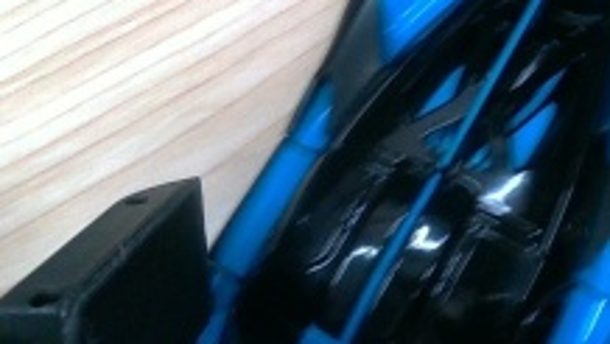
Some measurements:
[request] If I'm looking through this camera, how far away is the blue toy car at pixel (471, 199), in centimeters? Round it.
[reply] 8 centimeters.
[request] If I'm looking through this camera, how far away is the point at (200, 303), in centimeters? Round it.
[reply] 9 centimeters.
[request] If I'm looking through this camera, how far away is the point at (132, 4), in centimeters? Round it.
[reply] 16 centimeters.
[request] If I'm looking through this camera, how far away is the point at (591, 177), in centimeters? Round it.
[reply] 8 centimeters.
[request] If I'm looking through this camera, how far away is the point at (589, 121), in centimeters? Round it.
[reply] 8 centimeters.
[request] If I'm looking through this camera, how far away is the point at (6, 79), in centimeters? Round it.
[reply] 16 centimeters.
